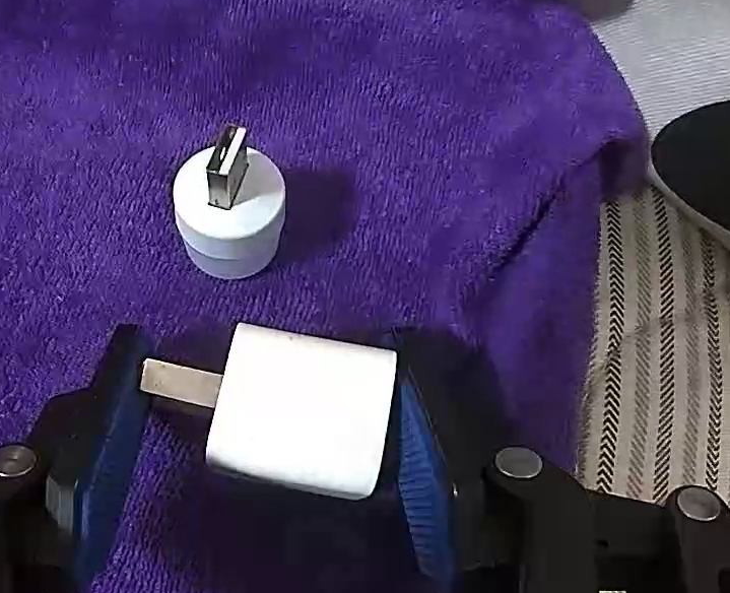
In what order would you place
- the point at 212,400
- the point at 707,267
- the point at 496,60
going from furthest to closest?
the point at 707,267 > the point at 496,60 > the point at 212,400

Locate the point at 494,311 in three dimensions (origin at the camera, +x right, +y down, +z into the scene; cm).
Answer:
(2.7, 0.4, 12.9)

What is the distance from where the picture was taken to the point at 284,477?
10.2 cm

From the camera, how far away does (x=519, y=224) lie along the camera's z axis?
0.124m

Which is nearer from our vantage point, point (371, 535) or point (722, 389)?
point (371, 535)

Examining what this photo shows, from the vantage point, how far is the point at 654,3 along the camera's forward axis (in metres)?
0.110

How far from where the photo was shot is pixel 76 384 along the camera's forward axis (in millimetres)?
125

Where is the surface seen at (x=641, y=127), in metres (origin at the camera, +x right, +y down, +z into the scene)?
(0.063, -0.035, 0.127)

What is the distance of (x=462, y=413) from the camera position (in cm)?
9.7

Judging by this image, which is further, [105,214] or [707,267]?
[707,267]

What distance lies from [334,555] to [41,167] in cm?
11.8

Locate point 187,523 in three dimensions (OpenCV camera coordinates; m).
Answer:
(-0.034, 0.047, 0.117)

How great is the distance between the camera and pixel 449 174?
0.460 ft

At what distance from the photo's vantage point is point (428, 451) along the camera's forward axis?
9.0cm

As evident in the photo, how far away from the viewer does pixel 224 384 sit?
0.104 meters

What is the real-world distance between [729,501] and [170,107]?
179mm

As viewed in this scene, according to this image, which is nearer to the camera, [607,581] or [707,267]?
[607,581]

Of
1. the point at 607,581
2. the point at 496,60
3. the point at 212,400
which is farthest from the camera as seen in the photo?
the point at 496,60

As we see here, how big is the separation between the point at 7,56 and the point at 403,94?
11.5 centimetres

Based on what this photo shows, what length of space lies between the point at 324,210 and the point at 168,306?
4.3 centimetres

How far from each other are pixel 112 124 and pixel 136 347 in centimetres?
7.3

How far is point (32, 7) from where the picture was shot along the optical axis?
14.0 cm

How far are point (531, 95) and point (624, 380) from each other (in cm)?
7.3
